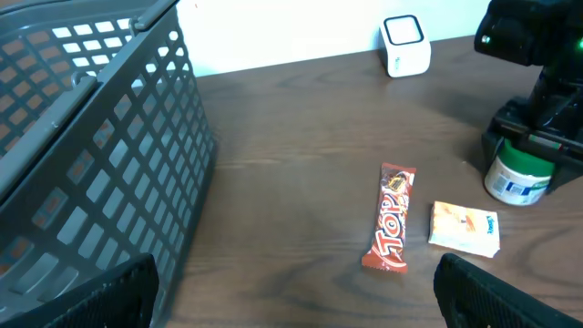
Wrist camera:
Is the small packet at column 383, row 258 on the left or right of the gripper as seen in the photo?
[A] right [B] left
A
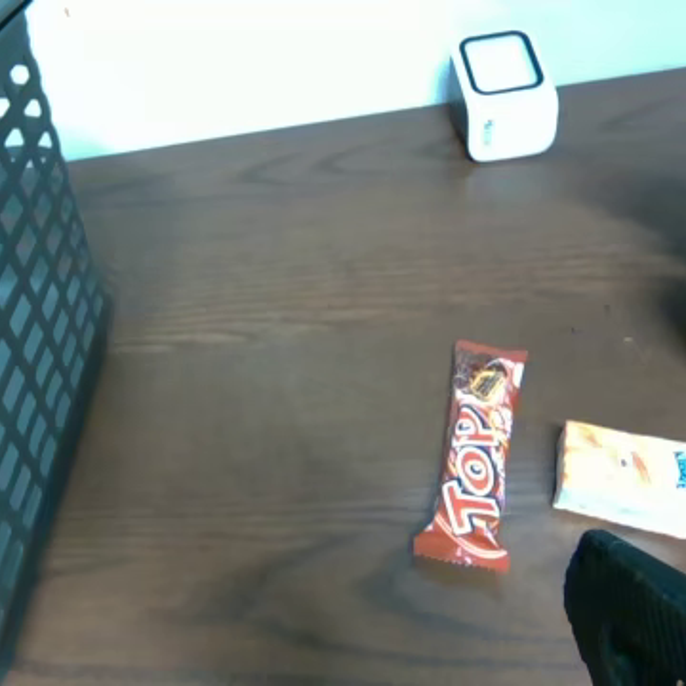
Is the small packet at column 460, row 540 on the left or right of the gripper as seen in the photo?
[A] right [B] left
A
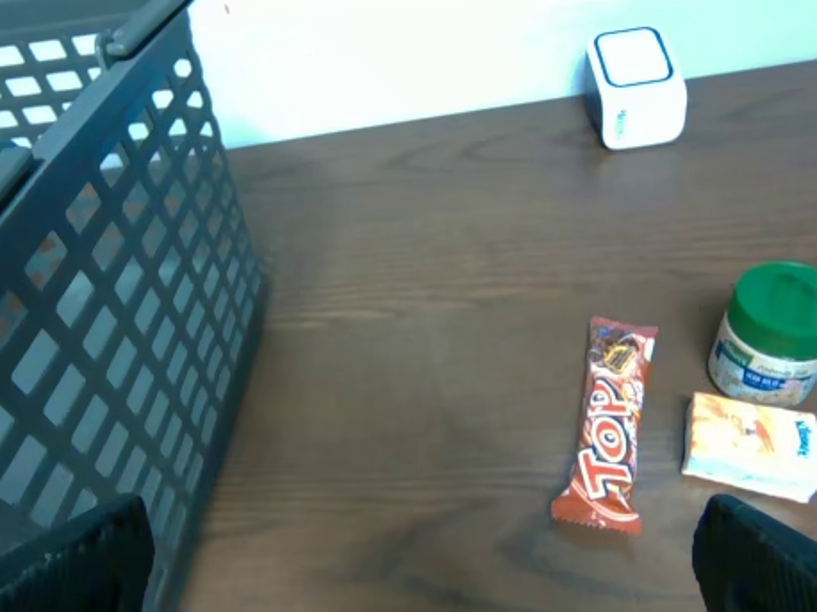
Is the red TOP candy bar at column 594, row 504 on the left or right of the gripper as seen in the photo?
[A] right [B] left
A
